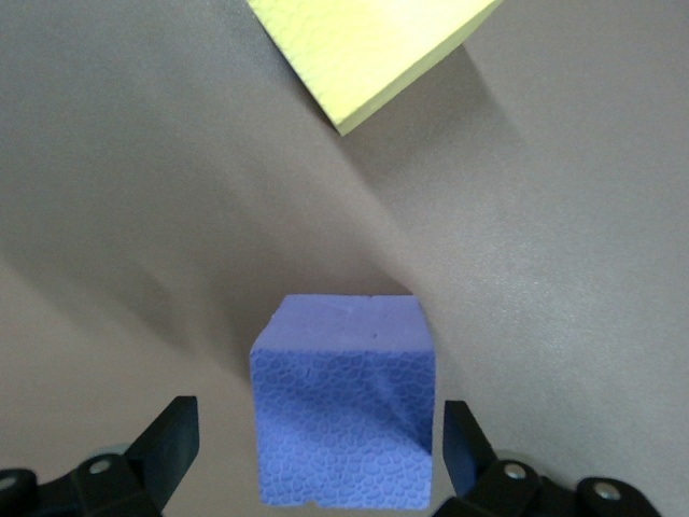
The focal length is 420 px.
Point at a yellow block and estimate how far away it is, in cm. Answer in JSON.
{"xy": [355, 51], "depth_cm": 10.7}
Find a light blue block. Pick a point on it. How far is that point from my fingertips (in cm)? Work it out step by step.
Where the fingertips would meet: pixel (321, 421), depth: about 16.4 cm
Light blue block: pixel (342, 365), depth: about 13.0 cm
Ahead = object depth - fingertip depth = 13.0 - 16.4 = -3.4 cm
Right of the fingertips: about 0.9 cm
Down from the fingertips: about -3.0 cm
Total distance = sqrt(ahead^2 + right^2 + down^2) = sqrt((-3.4)^2 + 0.9^2 + (-3.0)^2) = 4.6 cm
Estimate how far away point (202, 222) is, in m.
0.183
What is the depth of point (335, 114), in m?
0.111
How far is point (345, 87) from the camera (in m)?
0.109
